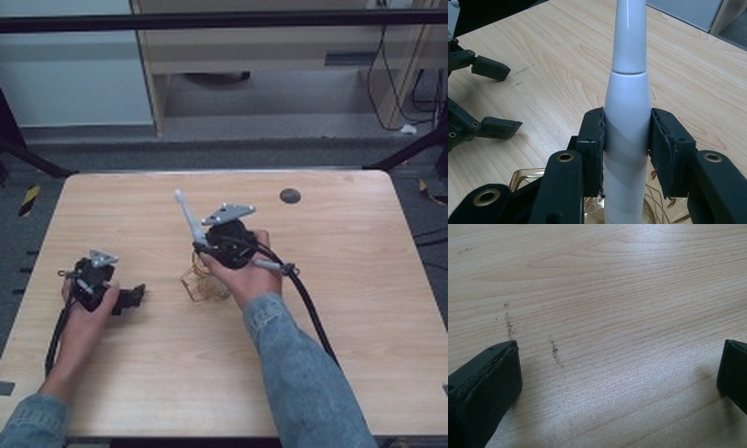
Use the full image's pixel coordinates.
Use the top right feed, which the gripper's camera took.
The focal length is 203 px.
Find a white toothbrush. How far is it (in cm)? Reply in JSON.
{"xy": [626, 116], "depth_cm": 9.0}
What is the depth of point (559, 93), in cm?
26.2
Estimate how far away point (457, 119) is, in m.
0.175
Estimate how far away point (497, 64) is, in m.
0.254
